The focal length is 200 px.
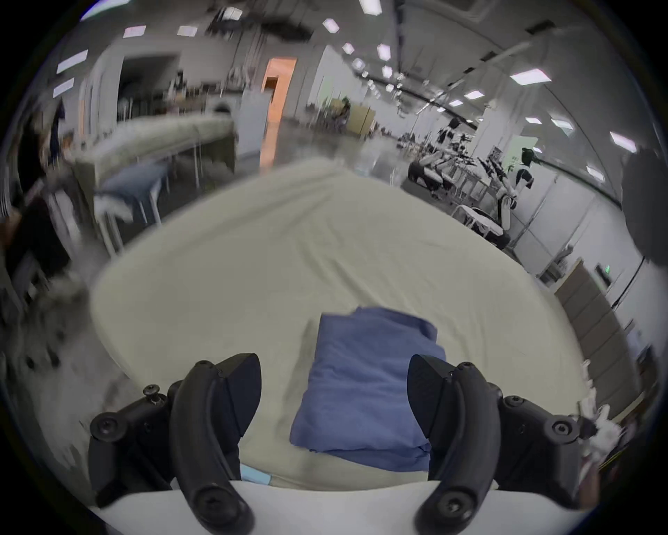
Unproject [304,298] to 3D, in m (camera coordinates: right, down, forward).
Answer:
(-0.050, 0.051, 0.333)

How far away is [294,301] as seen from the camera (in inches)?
12.66

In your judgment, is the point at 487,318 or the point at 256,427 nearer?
the point at 256,427

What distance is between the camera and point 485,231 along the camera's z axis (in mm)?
1376

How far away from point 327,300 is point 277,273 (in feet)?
0.345

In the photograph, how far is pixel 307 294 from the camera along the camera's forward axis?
340mm

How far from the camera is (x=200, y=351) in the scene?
215mm

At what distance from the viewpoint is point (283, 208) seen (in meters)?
0.514

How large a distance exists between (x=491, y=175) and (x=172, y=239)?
10.893 feet

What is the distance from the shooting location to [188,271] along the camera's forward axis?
0.970ft

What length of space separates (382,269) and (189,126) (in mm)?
1408

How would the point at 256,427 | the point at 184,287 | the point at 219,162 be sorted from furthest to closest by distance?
the point at 219,162
the point at 184,287
the point at 256,427

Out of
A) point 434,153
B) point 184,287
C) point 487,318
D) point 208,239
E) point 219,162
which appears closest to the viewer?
point 184,287

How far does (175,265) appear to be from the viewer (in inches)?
11.52

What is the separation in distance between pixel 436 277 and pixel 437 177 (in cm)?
369.9

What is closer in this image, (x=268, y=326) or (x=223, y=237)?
(x=268, y=326)

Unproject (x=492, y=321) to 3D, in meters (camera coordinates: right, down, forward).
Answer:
(0.442, 0.147, 0.425)

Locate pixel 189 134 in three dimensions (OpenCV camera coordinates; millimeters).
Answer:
(-923, -851, 836)

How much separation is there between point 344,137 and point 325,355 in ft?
23.633

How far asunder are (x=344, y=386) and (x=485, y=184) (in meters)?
4.193

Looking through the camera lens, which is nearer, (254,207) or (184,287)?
(184,287)

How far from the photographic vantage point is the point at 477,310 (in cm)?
44.0

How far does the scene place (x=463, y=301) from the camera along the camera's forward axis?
0.446 meters
